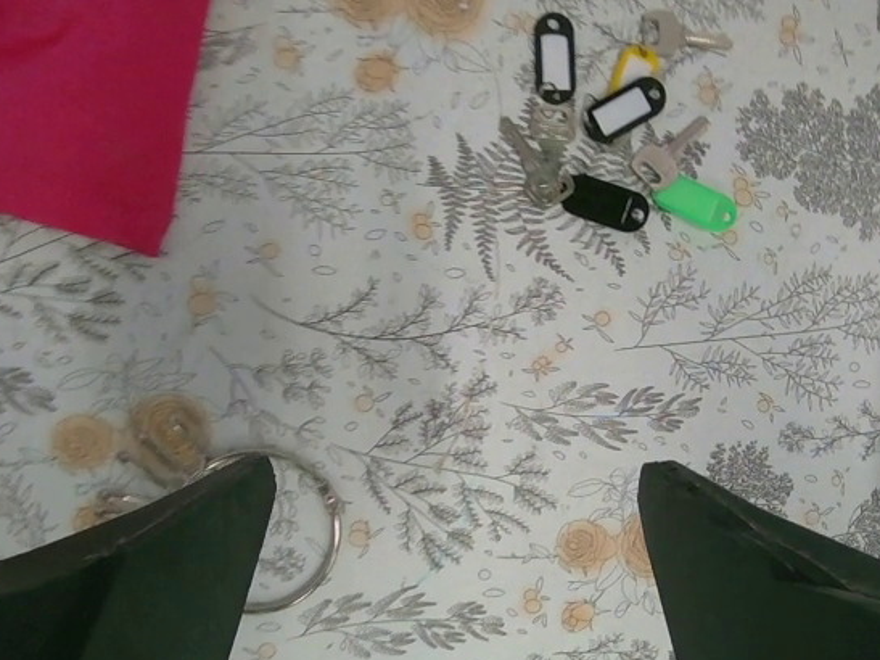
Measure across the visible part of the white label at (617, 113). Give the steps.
True size ≈ 3.0 cm
Endpoints: (598, 124), (645, 97)
Size in pixels = √((645 − 598)² + (124 − 97)²) = 54 px
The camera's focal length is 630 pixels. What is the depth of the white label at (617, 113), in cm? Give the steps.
Distance = focal length × true size ÷ size in pixels = 630 × 3.0 ÷ 54 = 35.0 cm
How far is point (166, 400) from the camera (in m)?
0.306
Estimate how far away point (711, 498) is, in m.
0.113
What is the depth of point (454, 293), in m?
0.325
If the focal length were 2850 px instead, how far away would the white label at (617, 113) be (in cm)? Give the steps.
Distance = focal length × true size ÷ size in pixels = 2850 × 3.0 ÷ 54 = 158.3 cm
